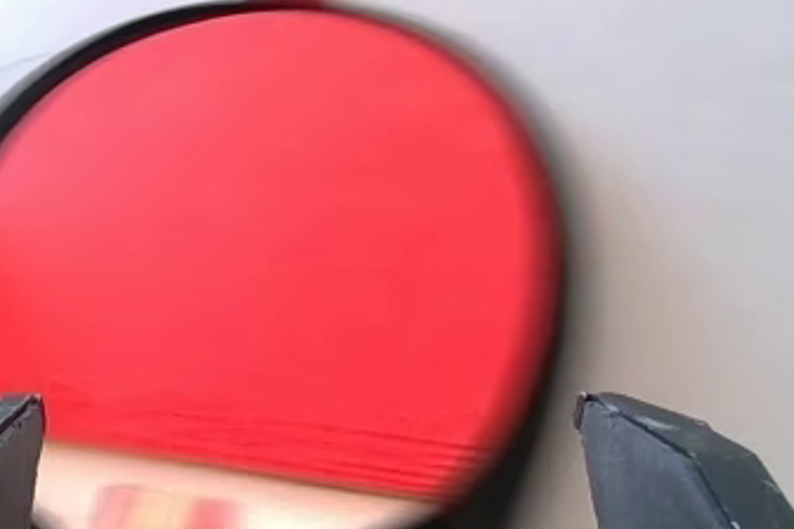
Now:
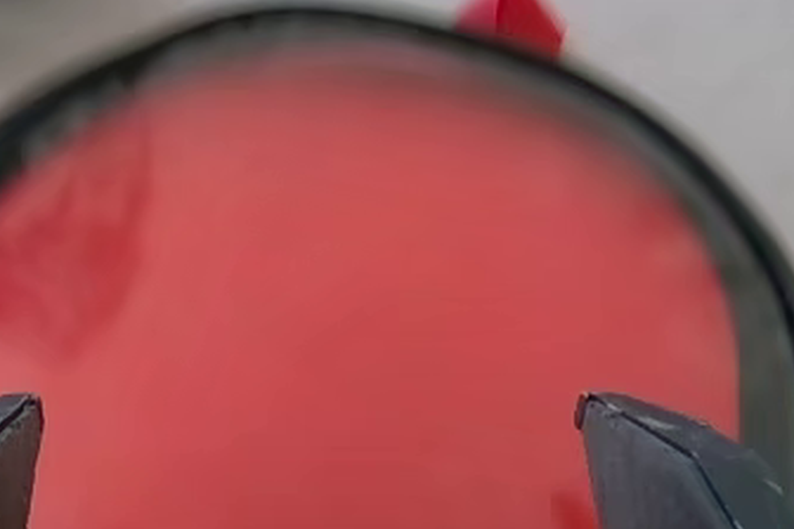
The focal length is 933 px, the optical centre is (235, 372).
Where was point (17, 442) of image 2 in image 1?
on the gripper
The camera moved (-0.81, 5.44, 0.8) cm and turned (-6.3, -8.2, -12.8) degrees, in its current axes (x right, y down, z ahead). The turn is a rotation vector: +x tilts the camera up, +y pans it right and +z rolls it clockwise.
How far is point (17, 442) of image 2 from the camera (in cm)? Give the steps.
Match in image 1: it moves with the camera, so can't triangulate
Depth ≈ 11.1 cm
